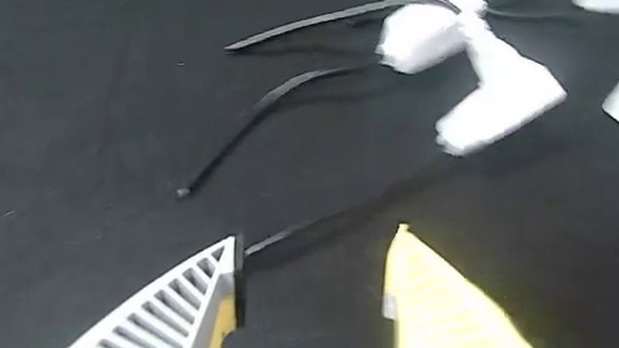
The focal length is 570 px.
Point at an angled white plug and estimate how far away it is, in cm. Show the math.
Location: (516, 90)
Endpoints: (444, 148), (517, 52)
Apparent span = √((517 − 444)² + (148 − 52)²) = 121 px
Physical span ≈ 5.7 cm
Distance from the camera = focal length × physical span / apparent span = 570 × 5.7 / 121 = 26.9 cm
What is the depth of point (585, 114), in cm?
27.4
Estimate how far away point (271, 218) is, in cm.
24.5
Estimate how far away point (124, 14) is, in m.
0.305
